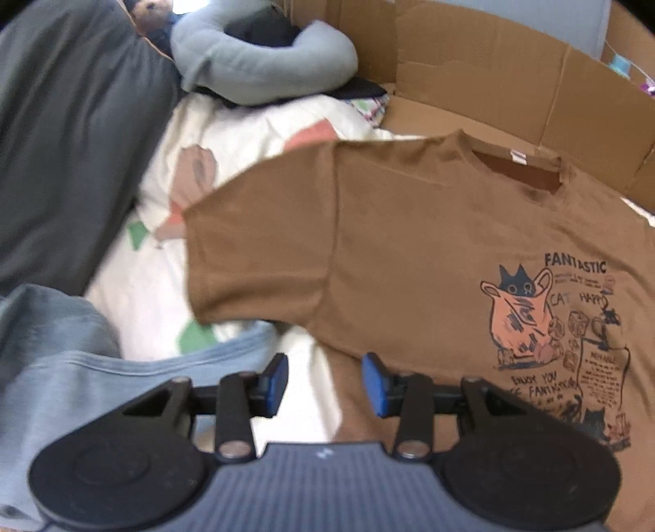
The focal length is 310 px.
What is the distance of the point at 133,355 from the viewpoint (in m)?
0.293

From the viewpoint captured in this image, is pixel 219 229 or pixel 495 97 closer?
pixel 219 229

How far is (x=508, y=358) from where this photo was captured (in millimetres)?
264

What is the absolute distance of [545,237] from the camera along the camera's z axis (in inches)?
12.43

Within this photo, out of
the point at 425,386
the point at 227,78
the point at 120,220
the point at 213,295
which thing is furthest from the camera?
the point at 120,220

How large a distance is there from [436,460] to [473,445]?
1.1 cm

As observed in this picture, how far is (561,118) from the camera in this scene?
0.356 meters

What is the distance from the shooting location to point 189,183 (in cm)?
37.4

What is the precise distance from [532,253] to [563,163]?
8.76 inches

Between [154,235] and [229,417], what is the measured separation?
1.216 ft

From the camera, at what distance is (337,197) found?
1.122ft

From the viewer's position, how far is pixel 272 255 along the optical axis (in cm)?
31.4

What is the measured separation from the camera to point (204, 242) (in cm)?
33.8

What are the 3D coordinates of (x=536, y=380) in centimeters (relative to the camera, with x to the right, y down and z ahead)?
(21.8, 10.1, 24.9)

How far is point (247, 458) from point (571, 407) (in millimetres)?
339

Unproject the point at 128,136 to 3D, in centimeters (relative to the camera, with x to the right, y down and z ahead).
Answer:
(-28.5, -21.1, 32.0)

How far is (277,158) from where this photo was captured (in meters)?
0.350

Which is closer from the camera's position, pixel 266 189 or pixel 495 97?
pixel 266 189

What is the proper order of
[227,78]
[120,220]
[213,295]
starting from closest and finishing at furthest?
[213,295] < [227,78] < [120,220]

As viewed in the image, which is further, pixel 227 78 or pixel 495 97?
pixel 495 97

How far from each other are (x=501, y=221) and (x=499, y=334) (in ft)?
0.496

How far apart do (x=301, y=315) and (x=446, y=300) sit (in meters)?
0.151

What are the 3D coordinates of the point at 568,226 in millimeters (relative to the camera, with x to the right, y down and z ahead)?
(341, -83, 322)
